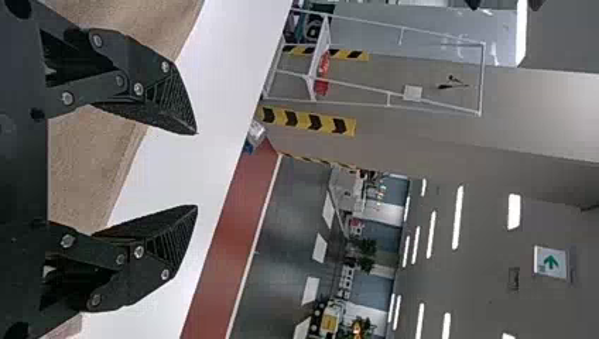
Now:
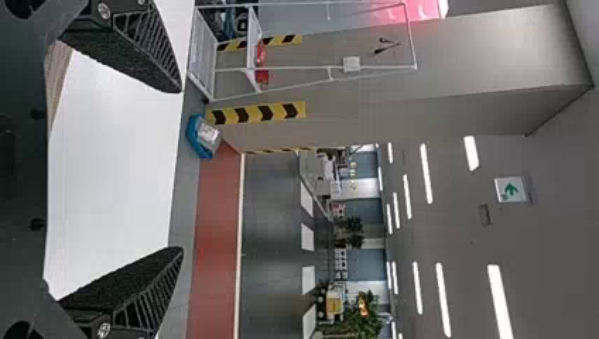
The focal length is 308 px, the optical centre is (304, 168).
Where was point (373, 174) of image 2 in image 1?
[401, 202]
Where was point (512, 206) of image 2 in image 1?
[547, 280]
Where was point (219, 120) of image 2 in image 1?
[268, 118]
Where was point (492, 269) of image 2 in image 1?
[507, 337]
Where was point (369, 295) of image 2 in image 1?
[366, 323]
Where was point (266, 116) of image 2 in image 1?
[314, 126]
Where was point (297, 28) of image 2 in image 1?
[365, 46]
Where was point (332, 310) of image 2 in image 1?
[326, 326]
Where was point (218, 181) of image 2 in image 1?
[251, 176]
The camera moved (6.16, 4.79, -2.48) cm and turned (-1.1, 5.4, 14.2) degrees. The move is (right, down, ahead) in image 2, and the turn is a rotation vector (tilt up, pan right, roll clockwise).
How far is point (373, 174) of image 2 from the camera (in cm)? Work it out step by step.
Match in image 1: (401, 202)
Lens distortion: small
With the camera's turn undone = (401, 202) rotated by (1.1, -5.4, -14.2) degrees = (375, 175)
Parallax in x = 375 - 373 = 2 px, too small to triangulate
Estimated depth ≈ 1446.8 cm
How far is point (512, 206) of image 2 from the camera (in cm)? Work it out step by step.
Match in image 1: (547, 280)
Lens distortion: small
With the camera's turn undone = (547, 280) rotated by (1.1, -5.4, -14.2) degrees = (520, 211)
Parallax in x = 520 - 512 = 8 px, too small to triangulate
Estimated depth ≈ 308.1 cm
